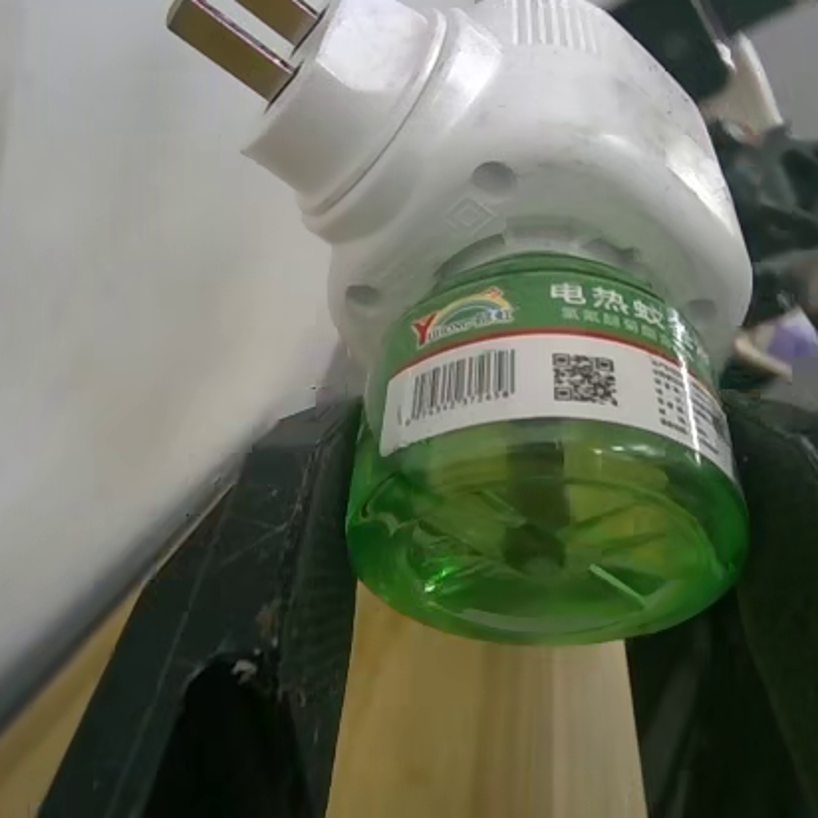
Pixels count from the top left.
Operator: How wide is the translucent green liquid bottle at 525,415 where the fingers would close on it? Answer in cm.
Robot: 4 cm
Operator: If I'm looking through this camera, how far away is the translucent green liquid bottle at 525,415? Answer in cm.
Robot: It's roughly 7 cm from the lens.
